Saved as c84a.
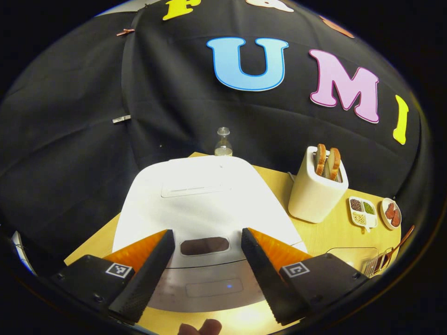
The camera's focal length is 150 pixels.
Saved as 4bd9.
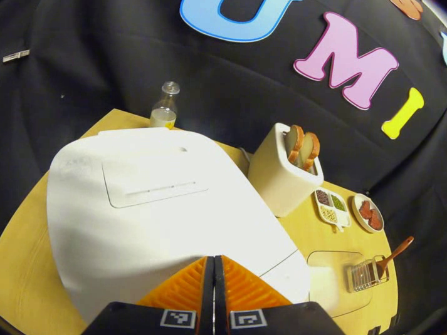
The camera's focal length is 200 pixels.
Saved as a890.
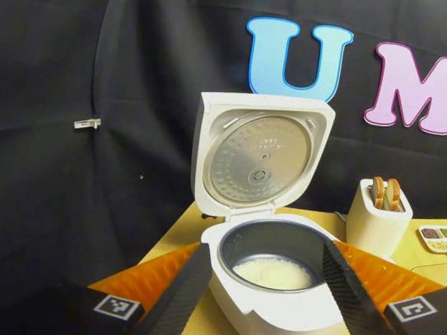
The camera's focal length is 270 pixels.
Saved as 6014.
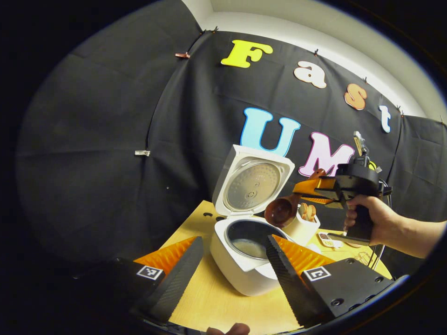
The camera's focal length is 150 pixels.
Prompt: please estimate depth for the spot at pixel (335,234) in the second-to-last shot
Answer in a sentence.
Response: The picture puts the spot at pixel (335,234) in the second-to-last shot at a depth of 69.4 cm.

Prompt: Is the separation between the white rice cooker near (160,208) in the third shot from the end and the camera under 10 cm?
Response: no

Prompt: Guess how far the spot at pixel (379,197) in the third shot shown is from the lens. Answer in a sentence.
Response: The spot at pixel (379,197) in the third shot shown lies at roughly 54.1 cm from the camera.

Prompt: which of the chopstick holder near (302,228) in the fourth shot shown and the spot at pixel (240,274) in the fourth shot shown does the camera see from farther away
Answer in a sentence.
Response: Of the chopstick holder near (302,228) in the fourth shot shown and the spot at pixel (240,274) in the fourth shot shown, the one with the larger depth is the chopstick holder near (302,228) in the fourth shot shown.

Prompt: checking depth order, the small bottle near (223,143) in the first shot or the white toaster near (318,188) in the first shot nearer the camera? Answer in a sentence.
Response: The nearer to the camera, of the small bottle near (223,143) in the first shot and the white toaster near (318,188) in the first shot, is the white toaster.

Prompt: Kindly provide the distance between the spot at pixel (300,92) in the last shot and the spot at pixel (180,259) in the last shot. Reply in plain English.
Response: Straight-line distance, the spot at pixel (300,92) in the last shot to the spot at pixel (180,259) in the last shot: 98.4 cm.

